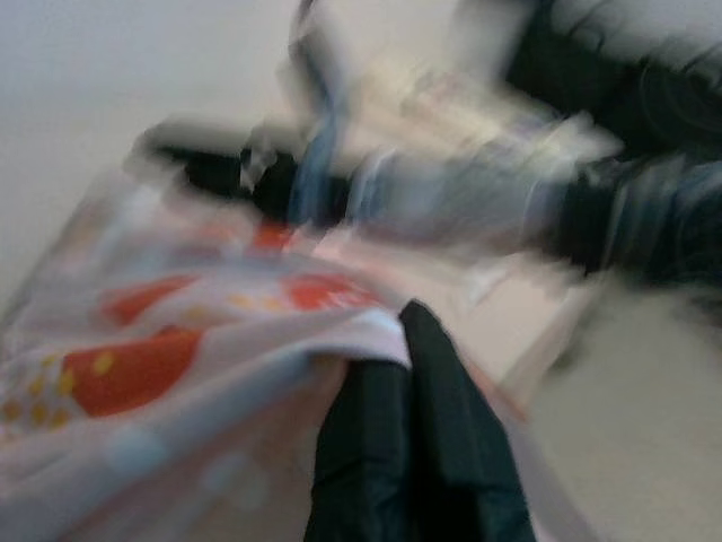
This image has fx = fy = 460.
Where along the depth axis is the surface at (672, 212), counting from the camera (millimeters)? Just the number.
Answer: 268
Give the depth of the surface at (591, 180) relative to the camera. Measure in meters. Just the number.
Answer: 0.284
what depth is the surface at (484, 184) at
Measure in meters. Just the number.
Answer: 0.305
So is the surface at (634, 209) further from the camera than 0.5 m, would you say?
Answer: no
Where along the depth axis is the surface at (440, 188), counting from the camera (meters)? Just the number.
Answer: 0.315
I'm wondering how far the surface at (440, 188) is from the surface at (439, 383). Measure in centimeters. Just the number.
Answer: 25.8
